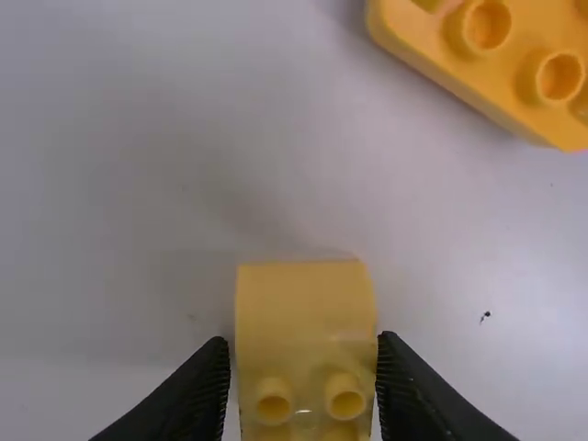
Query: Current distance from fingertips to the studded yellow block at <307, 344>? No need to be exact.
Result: roughly 2 cm
